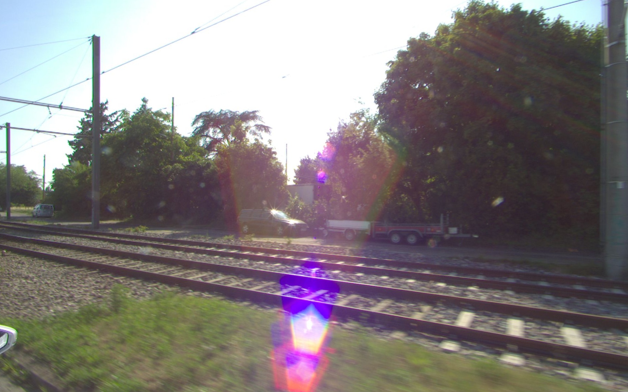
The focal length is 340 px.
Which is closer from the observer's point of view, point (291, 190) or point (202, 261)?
point (202, 261)

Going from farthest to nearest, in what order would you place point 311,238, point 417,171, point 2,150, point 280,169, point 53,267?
point 2,150, point 280,169, point 311,238, point 417,171, point 53,267

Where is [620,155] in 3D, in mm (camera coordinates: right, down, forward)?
(7108, -912, 7782)

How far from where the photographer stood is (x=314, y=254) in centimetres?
1100

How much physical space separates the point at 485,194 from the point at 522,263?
17.7 feet

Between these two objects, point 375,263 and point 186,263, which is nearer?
point 186,263

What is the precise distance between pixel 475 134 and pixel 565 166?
432 cm

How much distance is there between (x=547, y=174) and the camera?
1570 cm

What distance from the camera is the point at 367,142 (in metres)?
18.9

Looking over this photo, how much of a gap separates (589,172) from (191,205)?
2980 cm

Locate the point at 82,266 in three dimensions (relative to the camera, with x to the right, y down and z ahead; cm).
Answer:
(-640, 187, 927)

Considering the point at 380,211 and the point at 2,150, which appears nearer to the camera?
the point at 380,211

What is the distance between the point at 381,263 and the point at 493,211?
25.7 feet

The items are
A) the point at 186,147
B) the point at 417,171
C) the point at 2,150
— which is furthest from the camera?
the point at 2,150

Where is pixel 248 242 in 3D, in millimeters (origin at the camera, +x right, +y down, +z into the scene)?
(-2741, 1887, 13988)

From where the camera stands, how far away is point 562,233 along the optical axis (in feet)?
45.5

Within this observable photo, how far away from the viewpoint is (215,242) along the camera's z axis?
1367cm

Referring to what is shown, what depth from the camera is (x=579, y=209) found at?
1357 centimetres

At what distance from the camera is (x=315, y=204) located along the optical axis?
20.3 meters

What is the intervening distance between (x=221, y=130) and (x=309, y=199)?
2493 centimetres

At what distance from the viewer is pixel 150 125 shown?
3266 centimetres

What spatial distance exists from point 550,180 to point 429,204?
5271mm

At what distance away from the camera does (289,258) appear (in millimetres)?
10951
